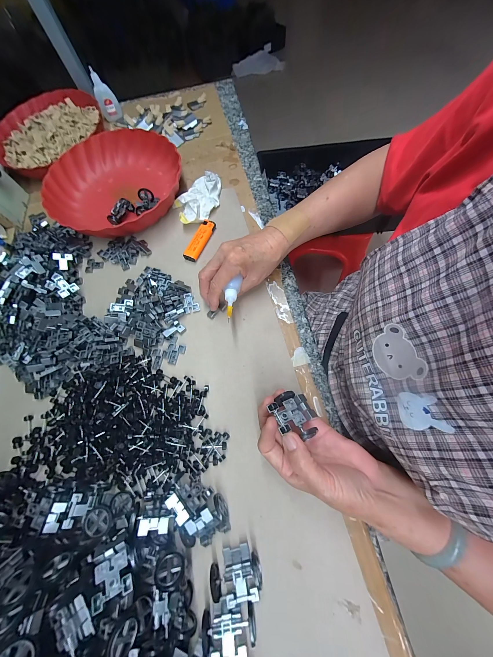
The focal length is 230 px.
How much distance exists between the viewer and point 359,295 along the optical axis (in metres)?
0.259

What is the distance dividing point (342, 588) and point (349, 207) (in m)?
0.447

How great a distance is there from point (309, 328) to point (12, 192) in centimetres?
61.3

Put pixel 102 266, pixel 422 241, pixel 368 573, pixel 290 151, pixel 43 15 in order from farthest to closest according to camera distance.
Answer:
pixel 290 151 > pixel 43 15 > pixel 102 266 > pixel 368 573 > pixel 422 241

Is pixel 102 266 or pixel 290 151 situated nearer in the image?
pixel 102 266

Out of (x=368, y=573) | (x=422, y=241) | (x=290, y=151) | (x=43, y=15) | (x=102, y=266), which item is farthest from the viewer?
(x=290, y=151)

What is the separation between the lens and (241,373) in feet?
1.028

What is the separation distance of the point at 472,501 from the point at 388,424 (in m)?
0.068

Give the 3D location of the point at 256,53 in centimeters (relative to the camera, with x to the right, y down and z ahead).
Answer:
(7.9, -212.8, 177.6)

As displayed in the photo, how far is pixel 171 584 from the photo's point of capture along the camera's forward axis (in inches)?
8.08

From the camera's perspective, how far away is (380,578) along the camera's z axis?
0.235 metres

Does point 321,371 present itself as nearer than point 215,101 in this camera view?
Yes

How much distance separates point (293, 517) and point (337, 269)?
107.3 centimetres

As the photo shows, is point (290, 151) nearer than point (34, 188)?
No

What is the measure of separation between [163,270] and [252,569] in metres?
0.399

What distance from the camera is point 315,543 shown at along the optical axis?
0.245 meters

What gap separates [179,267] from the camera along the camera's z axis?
39.0cm

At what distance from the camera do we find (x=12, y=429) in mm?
311

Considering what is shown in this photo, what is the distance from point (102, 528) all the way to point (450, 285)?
0.378m

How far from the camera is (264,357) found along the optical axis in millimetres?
321

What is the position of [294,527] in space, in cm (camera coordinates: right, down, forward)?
(5.3, 21.8, 25.2)

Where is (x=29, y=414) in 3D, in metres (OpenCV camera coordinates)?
(-0.298, 0.119, 0.315)

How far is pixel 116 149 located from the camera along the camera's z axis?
0.457 meters
